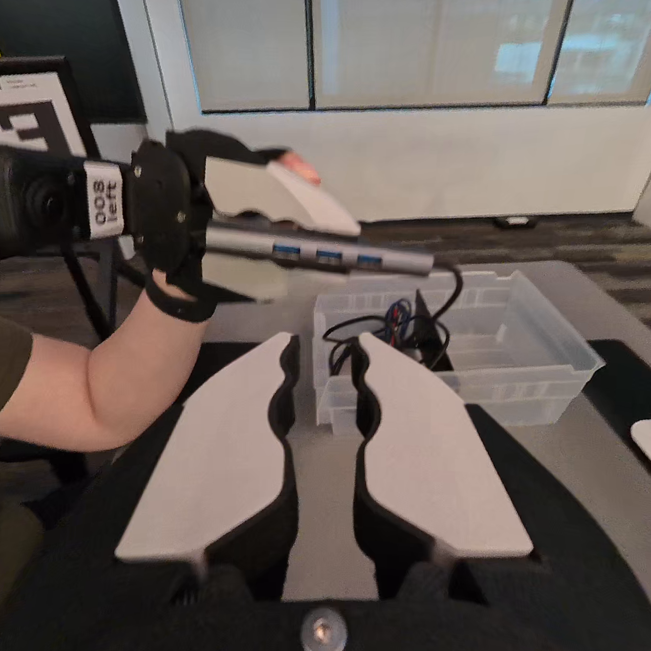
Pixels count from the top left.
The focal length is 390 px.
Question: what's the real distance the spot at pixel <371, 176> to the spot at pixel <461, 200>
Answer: 0.70 metres.

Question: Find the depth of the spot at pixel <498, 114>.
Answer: 2.71 metres.

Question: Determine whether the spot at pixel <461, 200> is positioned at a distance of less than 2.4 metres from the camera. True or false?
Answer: False.

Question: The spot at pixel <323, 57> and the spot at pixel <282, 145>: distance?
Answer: 0.54 metres.

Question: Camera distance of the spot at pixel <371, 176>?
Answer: 2.85 metres.

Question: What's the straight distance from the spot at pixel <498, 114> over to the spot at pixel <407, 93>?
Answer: 0.62 metres.

